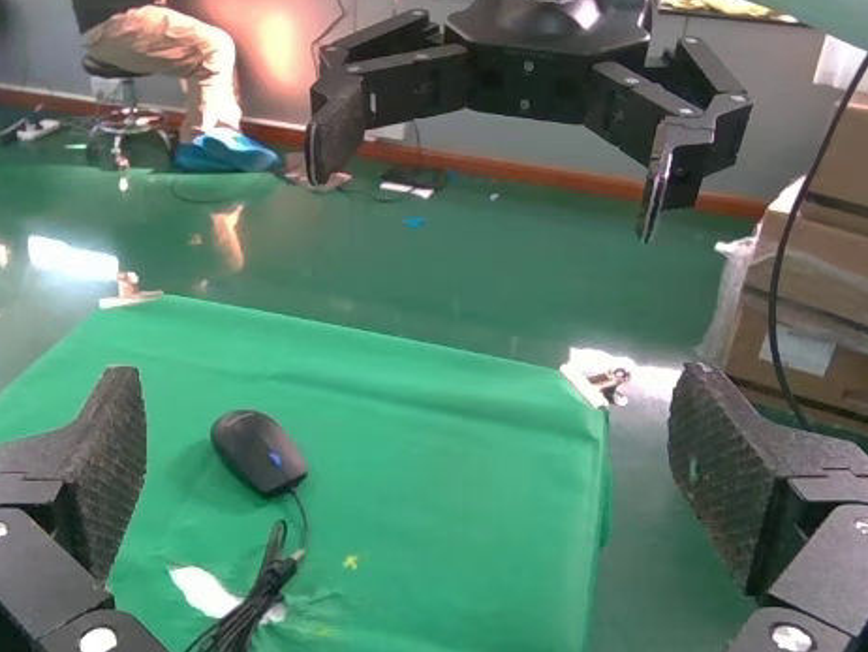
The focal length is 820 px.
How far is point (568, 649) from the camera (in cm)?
59.7
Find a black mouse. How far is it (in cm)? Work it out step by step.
Location: (260, 448)
Edge pixels: (236, 474), (282, 427)
Apparent size = √((282 − 236)² + (474 − 427)²) = 66 px
True size ≈ 6.1 cm
Depth = focal length × true size / apparent size = 820 × 6.1 / 66 = 75.8 cm
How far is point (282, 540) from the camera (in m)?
0.668
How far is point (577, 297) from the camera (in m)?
2.602
